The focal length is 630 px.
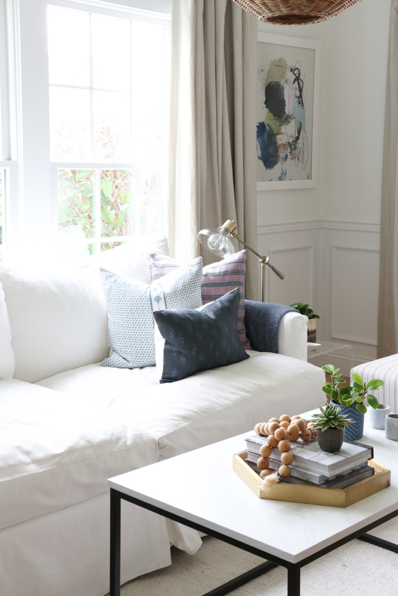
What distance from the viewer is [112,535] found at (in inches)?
59.7

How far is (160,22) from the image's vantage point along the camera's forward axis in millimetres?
3459

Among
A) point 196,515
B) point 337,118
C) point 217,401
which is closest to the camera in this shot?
point 196,515

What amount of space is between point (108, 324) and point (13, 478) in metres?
1.13

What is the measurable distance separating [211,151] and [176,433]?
1.93m

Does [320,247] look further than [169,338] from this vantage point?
Yes

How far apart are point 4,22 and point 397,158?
2.45 metres

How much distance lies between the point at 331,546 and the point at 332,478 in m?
0.17

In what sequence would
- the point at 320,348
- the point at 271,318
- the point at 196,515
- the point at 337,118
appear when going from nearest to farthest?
the point at 196,515 → the point at 271,318 → the point at 320,348 → the point at 337,118

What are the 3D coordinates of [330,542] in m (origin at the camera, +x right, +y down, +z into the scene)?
(0.25, 0.47, 1.21)

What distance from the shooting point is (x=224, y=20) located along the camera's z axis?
11.4ft

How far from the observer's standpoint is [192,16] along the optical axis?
325 cm

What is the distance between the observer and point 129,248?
2.99 metres

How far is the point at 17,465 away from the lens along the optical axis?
167 cm

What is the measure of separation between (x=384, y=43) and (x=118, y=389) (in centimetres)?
310

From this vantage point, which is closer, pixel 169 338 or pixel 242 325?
pixel 169 338

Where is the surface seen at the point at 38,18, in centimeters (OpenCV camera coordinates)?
(-72, -126, 285)

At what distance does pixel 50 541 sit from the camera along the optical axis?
1.72 m

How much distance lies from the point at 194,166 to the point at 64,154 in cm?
67

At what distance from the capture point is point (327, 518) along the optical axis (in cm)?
129

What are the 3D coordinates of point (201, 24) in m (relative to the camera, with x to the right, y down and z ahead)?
(0.01, -1.42, 3.29)

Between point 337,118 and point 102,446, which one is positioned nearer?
point 102,446

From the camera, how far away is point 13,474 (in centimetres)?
165
